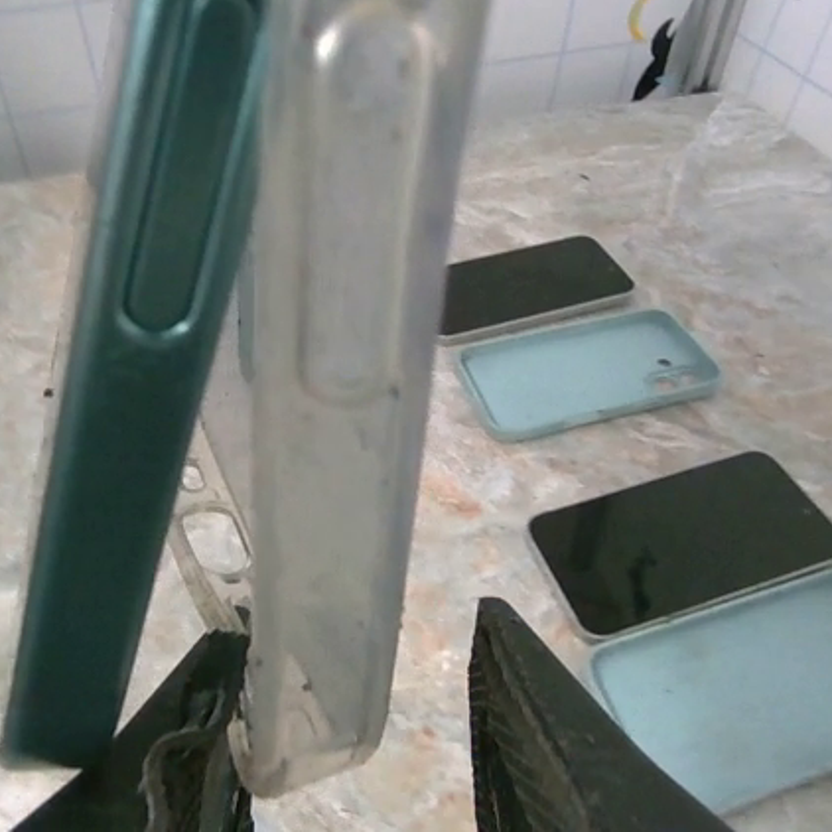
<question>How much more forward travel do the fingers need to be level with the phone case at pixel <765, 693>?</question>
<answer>Approx. 0.167 metres.</answer>
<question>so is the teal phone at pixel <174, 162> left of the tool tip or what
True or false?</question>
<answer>True.</answer>
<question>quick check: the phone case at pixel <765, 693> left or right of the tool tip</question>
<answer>For the phone case at pixel <765, 693>, it's right.</answer>
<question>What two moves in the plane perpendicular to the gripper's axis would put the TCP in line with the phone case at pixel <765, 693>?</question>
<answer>You'd move 0.176 metres right and 0.202 metres down.</answer>
